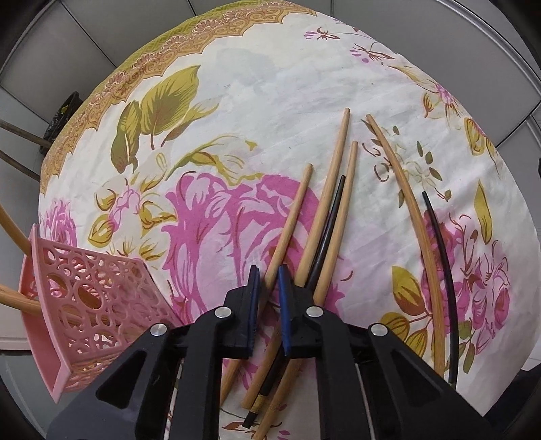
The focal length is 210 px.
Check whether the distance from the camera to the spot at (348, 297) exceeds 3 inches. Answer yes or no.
yes
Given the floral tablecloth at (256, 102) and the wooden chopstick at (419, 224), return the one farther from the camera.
the floral tablecloth
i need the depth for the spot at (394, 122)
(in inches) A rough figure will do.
5 inches
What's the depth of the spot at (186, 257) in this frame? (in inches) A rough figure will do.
5 inches
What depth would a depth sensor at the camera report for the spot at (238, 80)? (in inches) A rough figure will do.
7 inches
